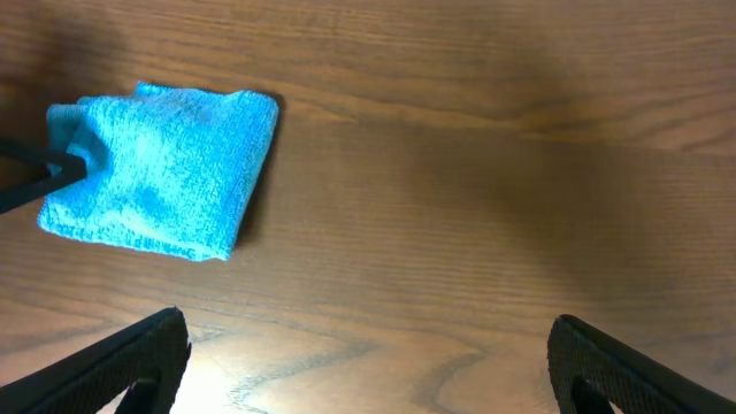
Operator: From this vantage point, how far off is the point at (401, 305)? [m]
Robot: Around 0.288 metres
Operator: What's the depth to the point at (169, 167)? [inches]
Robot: Around 10.4 inches
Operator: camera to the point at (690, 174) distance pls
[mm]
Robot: Around 317 millimetres
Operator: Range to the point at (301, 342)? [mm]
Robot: Around 281 millimetres
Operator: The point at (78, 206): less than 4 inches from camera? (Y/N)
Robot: N
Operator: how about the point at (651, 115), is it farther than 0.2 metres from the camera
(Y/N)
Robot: Y
